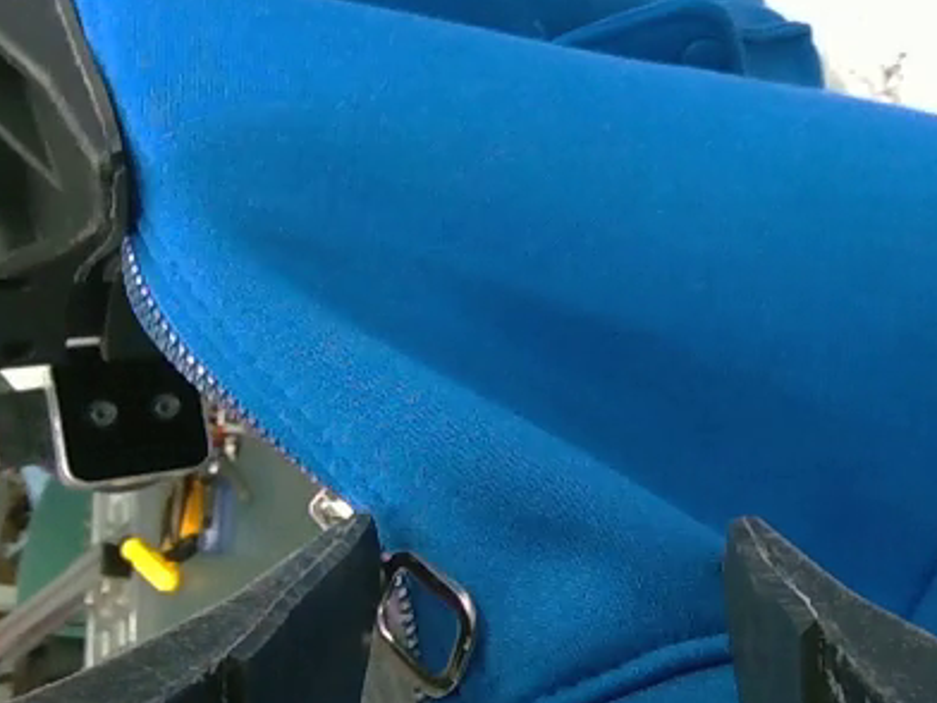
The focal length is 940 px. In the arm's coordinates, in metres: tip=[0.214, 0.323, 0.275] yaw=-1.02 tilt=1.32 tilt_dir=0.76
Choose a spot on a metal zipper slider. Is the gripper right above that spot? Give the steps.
Metal zipper slider: pixel (407, 575)
Going straight down, the gripper lands at: (551, 538)
Offset right in the picture ≈ -0.007 m
Offset up in the picture ≈ -0.009 m
Picture right, in the arm's axes = (cos(yaw), sin(yaw)) = (cos(-1.02), sin(-1.02)) = (0.523, -0.852)
Picture up, in the arm's axes = (-sin(yaw), cos(yaw)) = (0.852, 0.523)
Move = offset right × picture right + offset up × picture up = -0.007 × (0.523, -0.852) + (-0.009) × (0.852, 0.523) = (-0.011, 0.001) m
Goal = tip + move = (0.214, 0.323) + (-0.011, 0.001) = (0.203, 0.324) m
Distance to move = √((-0.011)² + 0.001²) = 0.011 m
Lined up (within 0.02 m)? 0.011 < 0.02, so yes
